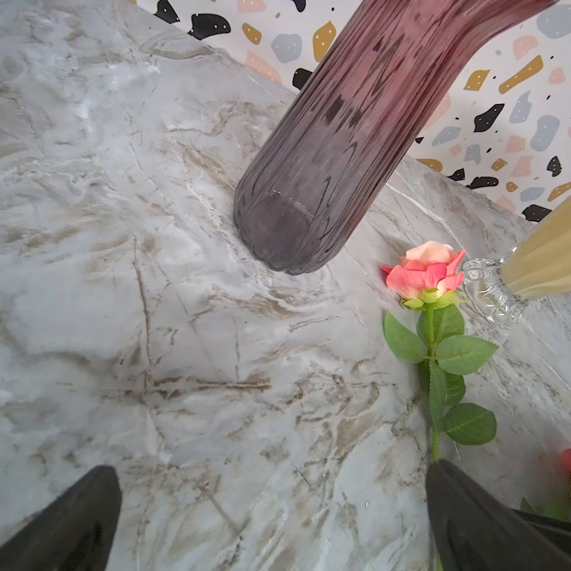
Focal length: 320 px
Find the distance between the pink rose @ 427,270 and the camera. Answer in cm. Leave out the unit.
30.3
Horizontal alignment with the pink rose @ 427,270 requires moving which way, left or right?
right
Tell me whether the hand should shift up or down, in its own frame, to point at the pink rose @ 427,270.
down
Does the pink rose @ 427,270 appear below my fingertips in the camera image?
no
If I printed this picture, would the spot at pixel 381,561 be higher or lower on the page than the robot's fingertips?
lower
